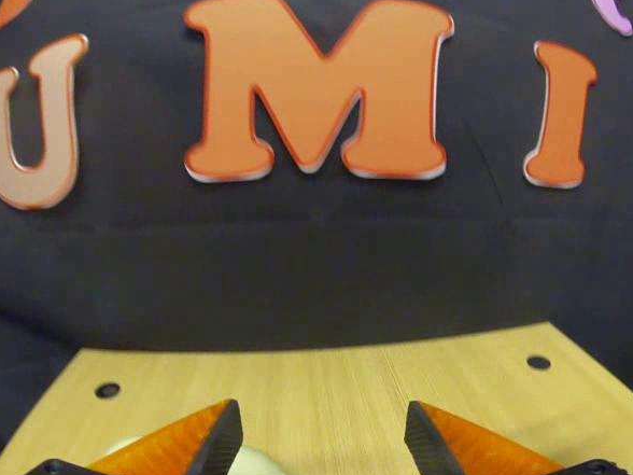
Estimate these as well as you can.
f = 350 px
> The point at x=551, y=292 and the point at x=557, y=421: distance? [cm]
Approximately 31.9 centimetres.
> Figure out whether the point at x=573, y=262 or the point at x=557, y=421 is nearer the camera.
The point at x=557, y=421.
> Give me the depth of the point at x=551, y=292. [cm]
Approximately 57.8 centimetres.
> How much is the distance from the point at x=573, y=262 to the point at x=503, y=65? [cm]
Approximately 45.2 centimetres.
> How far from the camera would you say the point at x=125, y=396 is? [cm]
Approximately 53.2 centimetres.
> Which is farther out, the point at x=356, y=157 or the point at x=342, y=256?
The point at x=342, y=256.
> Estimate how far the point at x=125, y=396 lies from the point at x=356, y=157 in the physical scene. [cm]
Approximately 63.8 centimetres.
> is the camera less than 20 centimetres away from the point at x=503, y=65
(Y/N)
N.
